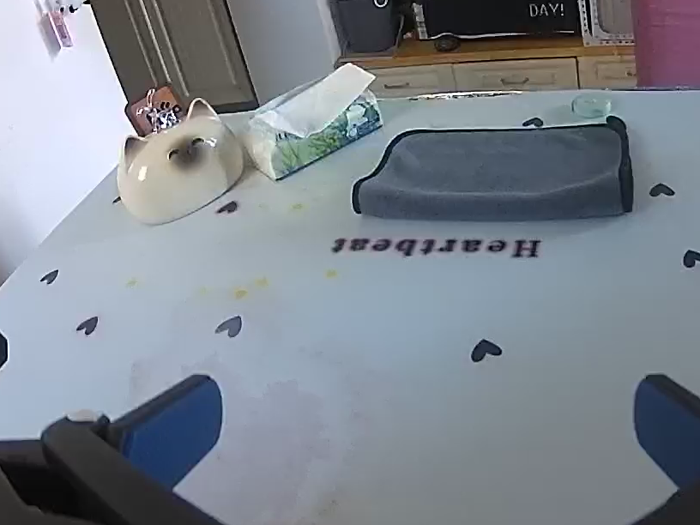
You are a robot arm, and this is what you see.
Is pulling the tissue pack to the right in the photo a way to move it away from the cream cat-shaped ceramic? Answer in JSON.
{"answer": "yes"}
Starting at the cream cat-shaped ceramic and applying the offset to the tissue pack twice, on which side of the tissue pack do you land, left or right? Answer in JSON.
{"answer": "right"}
